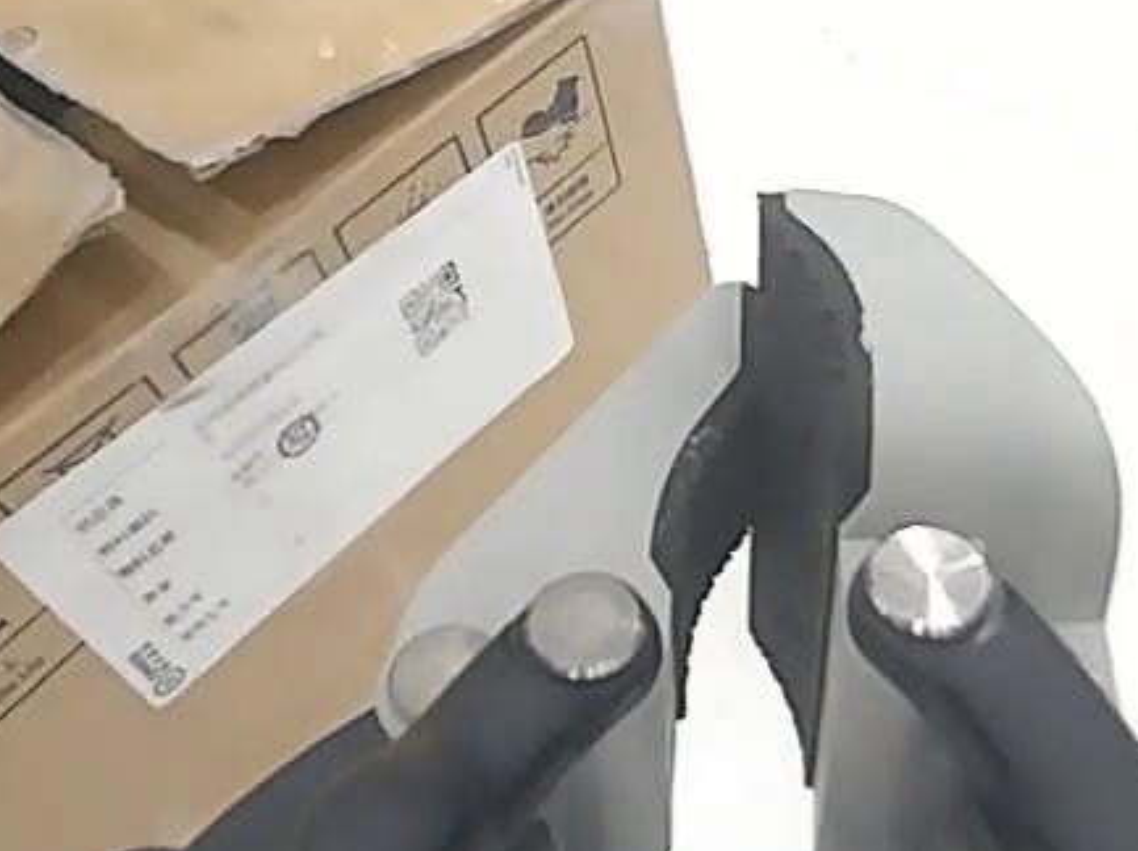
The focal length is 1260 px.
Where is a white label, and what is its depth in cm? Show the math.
Pixel: (298, 453)
Endpoints: (68, 626), (552, 264)
Apparent size = sqrt((552 - 68)^2 + (626 - 264)^2) = 604 px
True size ≈ 12.5 cm
Depth = focal length * true size / apparent size = 1260 * 12.5 / 604 = 26.1 cm
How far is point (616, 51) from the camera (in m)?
0.285
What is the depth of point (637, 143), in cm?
30.7
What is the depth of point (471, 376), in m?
0.301
